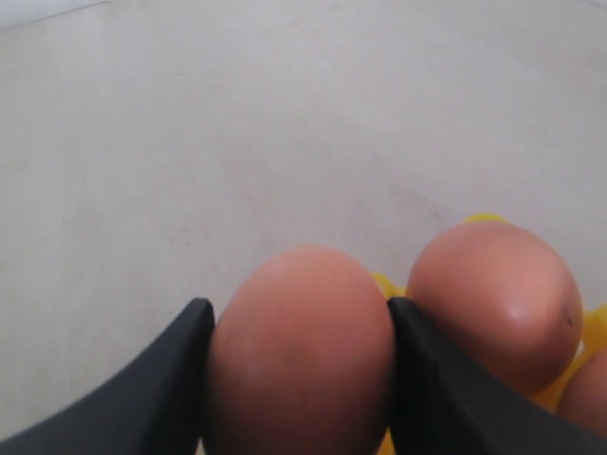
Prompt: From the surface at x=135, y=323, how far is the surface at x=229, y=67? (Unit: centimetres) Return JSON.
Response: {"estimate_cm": 23.0}

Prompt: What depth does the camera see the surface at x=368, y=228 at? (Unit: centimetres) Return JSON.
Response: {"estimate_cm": 21.6}

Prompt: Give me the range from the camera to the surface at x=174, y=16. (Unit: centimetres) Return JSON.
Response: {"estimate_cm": 45.9}

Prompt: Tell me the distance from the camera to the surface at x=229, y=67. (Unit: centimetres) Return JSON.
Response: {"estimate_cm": 36.1}

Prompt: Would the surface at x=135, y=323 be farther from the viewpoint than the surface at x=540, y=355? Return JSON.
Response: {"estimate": true}

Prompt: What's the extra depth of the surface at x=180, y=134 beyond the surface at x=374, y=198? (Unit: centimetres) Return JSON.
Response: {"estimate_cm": 6.8}

